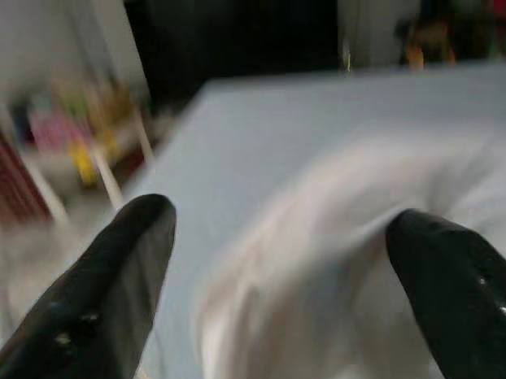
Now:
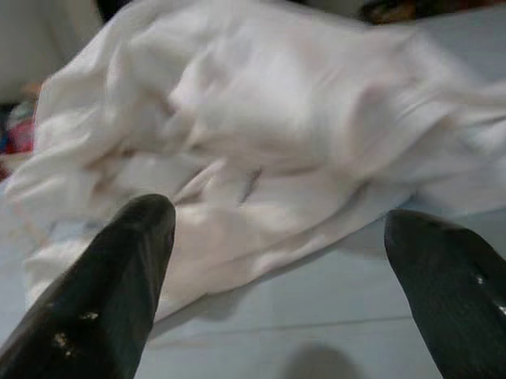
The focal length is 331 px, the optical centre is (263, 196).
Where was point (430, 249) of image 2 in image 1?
on the gripper
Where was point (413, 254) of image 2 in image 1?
on the gripper
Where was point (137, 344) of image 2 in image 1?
on the gripper
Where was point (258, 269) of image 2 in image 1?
out of view
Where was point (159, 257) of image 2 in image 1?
on the gripper
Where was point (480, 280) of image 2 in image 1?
on the gripper
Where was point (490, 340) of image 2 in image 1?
on the gripper
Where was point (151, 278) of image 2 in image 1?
on the gripper
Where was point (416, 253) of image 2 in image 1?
on the gripper
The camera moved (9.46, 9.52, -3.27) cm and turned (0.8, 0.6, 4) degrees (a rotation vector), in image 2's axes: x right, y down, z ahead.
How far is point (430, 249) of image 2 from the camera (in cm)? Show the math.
Match in image 1: it moves with the camera, so can't triangulate
Depth by eye ≈ 8.0 cm
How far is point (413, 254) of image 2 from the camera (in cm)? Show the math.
Match in image 1: it moves with the camera, so can't triangulate
Depth by eye ≈ 8.7 cm
